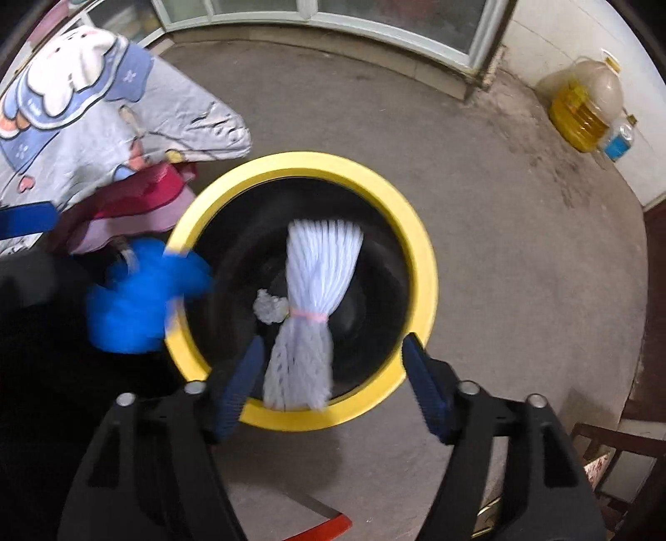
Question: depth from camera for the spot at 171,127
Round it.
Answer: 0.26 m

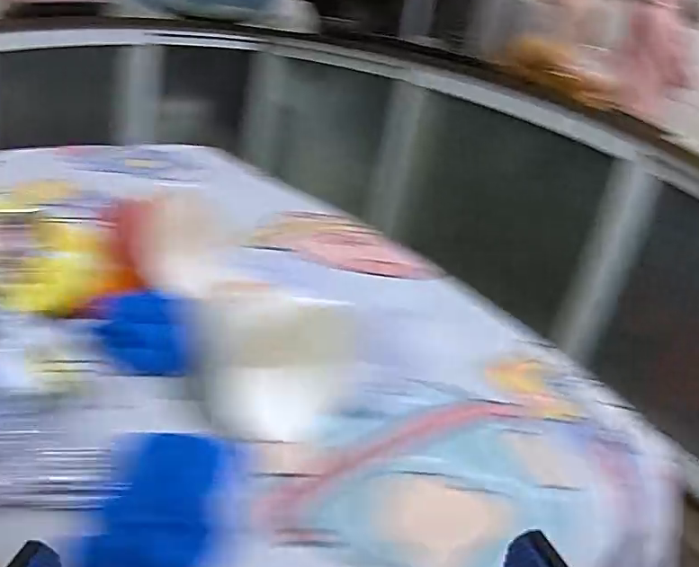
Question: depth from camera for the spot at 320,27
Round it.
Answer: 1.97 m

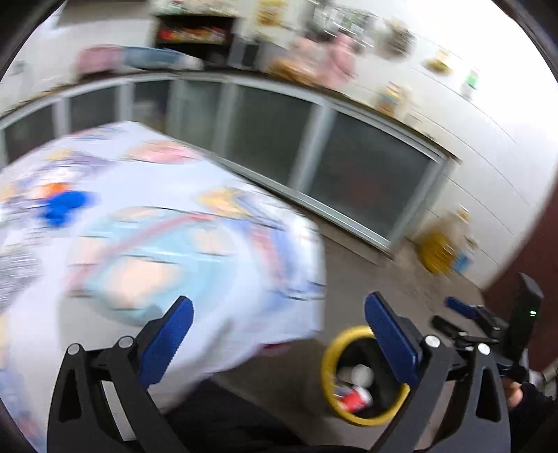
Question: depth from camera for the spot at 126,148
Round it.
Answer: 0.36 m

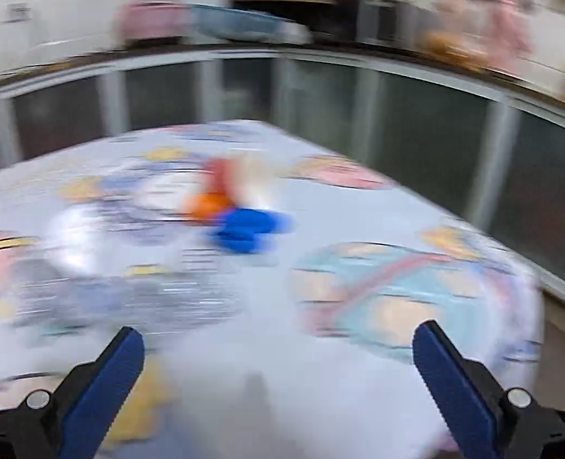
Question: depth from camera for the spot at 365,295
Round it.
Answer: 0.29 m

